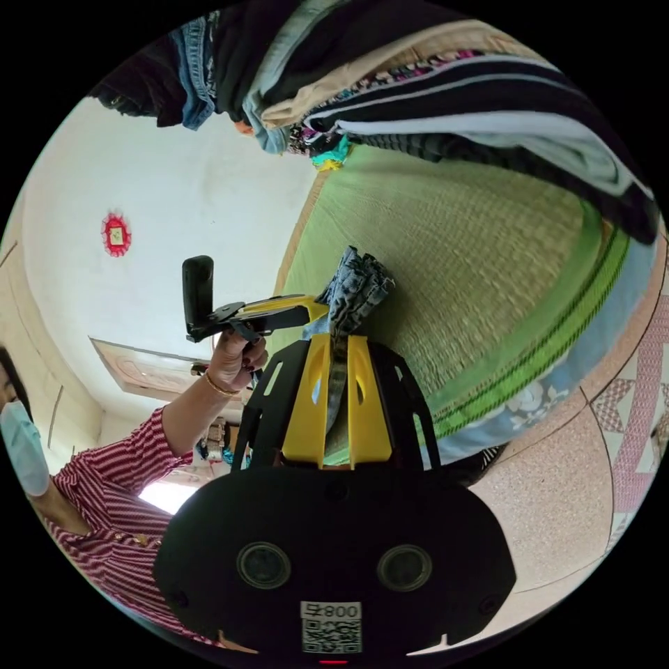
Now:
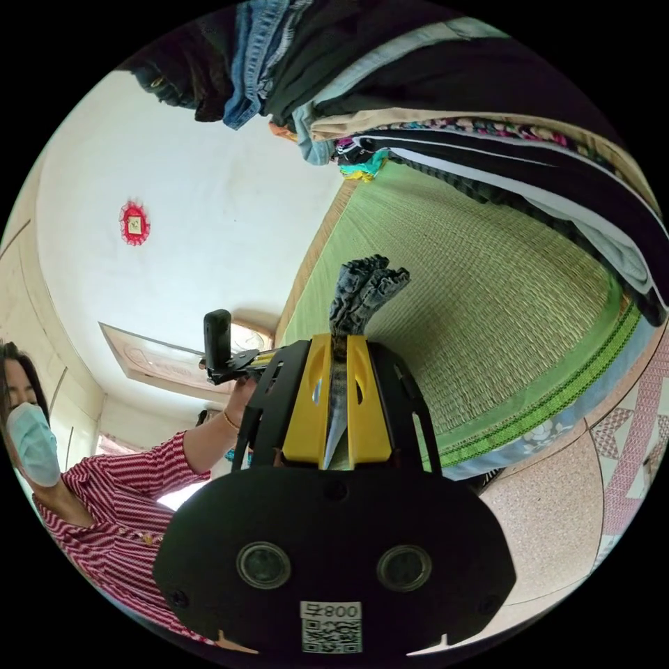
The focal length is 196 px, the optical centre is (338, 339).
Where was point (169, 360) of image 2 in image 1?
[162, 369]
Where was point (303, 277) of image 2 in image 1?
[284, 272]
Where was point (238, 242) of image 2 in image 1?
[218, 243]
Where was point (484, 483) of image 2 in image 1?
[483, 468]
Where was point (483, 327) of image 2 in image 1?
[445, 284]
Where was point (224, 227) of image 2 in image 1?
[203, 230]
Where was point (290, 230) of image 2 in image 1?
[268, 227]
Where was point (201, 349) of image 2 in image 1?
[191, 355]
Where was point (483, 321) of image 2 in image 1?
[443, 278]
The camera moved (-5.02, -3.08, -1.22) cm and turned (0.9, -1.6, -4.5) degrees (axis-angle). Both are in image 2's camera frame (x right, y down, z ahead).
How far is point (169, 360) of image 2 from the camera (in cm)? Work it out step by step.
Same point in image 1: (162, 369)
Lens distortion: too large to triangulate
Estimated depth: about 181.8 cm
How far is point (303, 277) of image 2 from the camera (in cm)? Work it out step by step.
Same point in image 1: (284, 272)
Lens distortion: small
Corrected for the turn = (284, 272) rotated by (-0.9, 1.6, 4.5) degrees = (295, 272)
Shift in x = 295 - 303 = -8 px, too small to triangulate
Estimated depth: about 112.4 cm
